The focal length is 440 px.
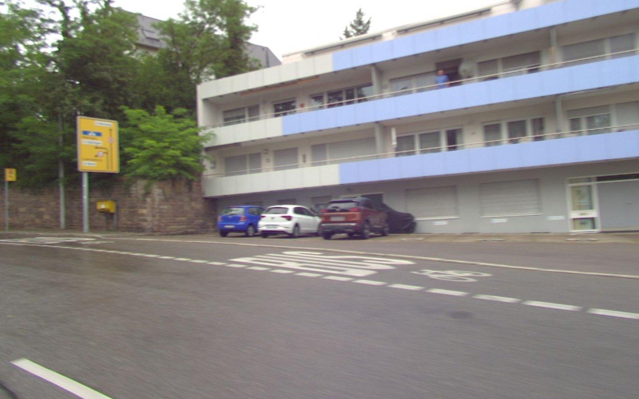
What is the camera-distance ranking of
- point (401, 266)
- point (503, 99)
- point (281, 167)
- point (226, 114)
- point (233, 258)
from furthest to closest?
point (226, 114) > point (281, 167) > point (503, 99) > point (233, 258) > point (401, 266)

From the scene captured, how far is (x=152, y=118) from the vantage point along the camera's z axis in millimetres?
23034

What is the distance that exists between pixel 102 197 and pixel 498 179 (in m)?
19.7

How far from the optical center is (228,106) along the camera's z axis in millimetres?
26538

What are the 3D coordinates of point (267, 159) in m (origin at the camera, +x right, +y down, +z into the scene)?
(-2.96, -2.23, 25.28)

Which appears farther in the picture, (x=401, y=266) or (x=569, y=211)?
(x=569, y=211)

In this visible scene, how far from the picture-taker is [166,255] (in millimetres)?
11878

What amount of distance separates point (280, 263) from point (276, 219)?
8.99m

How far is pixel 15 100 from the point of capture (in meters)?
25.9

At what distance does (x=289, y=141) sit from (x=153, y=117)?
8.57 m

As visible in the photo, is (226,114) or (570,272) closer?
(570,272)

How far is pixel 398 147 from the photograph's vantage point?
22443 mm

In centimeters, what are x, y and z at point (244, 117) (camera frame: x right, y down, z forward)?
(-448, -478, 2657)

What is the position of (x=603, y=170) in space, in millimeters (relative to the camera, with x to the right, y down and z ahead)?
(11740, -1167, 18393)

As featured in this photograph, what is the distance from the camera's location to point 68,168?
24.5 meters

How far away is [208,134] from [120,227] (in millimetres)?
6608

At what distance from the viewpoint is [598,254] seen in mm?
10016

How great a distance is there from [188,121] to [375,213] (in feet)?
40.4

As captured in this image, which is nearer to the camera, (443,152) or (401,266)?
(401,266)

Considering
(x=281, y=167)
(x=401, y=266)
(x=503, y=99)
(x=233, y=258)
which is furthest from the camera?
(x=281, y=167)

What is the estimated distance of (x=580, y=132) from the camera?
1909 cm

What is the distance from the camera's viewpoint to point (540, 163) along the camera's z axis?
18.0 metres

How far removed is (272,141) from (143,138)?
7.46m
